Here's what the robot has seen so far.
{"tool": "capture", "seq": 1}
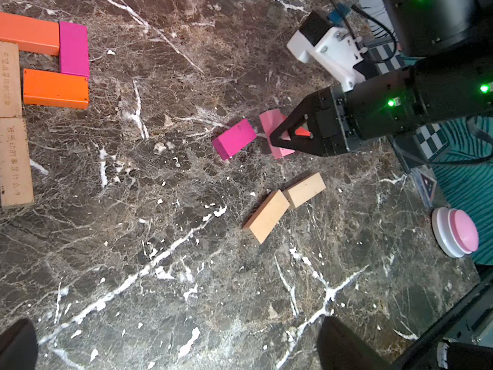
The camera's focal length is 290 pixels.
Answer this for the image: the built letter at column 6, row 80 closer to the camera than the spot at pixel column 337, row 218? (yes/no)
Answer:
yes
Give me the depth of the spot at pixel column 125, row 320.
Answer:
about 25.5cm
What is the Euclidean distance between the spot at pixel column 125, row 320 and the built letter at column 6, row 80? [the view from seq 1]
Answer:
about 23.6cm
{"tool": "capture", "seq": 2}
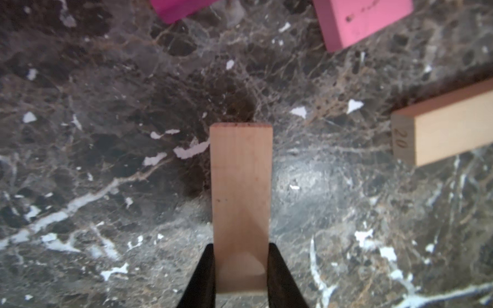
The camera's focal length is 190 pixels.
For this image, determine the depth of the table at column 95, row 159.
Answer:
about 9.5cm
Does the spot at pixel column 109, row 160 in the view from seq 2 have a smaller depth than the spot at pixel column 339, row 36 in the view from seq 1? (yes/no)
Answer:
yes
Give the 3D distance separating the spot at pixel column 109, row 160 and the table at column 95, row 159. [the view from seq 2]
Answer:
about 0.7cm
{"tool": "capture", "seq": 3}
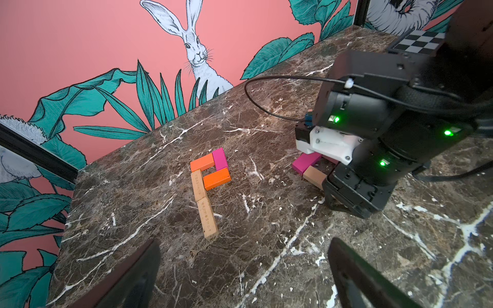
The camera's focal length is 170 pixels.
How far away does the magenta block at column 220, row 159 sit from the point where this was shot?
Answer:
about 42.0cm
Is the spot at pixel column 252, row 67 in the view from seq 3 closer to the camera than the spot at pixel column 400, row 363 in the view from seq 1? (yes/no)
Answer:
no
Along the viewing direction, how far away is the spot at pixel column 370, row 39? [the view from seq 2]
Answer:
about 8.8cm
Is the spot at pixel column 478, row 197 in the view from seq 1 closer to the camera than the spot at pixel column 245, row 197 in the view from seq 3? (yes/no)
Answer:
no
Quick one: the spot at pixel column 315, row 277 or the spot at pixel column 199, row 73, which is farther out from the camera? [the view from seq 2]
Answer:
the spot at pixel column 315, row 277
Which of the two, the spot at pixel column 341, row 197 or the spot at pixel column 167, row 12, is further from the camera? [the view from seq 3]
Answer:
the spot at pixel column 167, row 12
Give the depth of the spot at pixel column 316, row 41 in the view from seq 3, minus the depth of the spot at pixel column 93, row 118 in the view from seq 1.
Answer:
43.3cm
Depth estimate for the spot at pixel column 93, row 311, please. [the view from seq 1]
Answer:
about 23.9cm
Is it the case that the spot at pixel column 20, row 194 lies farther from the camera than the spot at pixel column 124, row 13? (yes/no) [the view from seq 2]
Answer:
yes
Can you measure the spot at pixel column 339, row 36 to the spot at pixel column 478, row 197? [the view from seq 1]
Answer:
about 58.3cm
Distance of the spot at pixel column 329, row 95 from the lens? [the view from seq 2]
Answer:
about 9.4cm
